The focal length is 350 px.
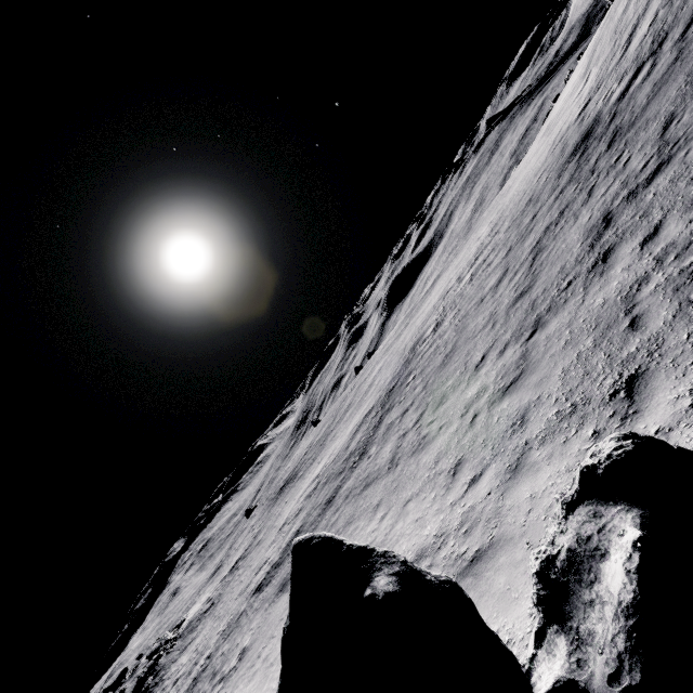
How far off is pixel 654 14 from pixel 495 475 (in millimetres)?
19441

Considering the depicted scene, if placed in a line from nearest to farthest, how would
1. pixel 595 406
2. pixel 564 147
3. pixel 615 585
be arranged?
pixel 615 585 < pixel 595 406 < pixel 564 147

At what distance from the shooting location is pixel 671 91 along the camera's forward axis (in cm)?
920

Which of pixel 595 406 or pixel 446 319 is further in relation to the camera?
pixel 446 319

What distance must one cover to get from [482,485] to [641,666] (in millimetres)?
4525

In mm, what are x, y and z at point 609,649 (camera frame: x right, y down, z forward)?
(1843, 2124, 2432)

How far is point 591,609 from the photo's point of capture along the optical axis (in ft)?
8.85

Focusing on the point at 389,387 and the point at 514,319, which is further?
the point at 389,387

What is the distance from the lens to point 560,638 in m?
2.77

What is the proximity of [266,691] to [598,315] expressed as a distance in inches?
455

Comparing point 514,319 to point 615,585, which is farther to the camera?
point 514,319

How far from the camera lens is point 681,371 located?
4.43 meters

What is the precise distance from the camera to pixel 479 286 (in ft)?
53.1

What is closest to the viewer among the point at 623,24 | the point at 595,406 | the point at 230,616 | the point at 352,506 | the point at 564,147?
the point at 595,406

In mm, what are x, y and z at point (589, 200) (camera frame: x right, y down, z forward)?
(7114, -4262, 10141)

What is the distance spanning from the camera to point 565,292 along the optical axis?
8.41m

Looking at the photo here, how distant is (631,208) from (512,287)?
425 centimetres

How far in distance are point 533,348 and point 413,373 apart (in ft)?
32.6

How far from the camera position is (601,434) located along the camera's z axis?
4.91 meters

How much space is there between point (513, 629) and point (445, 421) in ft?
21.8

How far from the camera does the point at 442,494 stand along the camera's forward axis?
25.8 feet

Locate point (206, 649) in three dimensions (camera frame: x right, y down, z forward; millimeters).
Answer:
(-8770, 18929, 21672)

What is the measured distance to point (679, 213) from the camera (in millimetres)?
6320
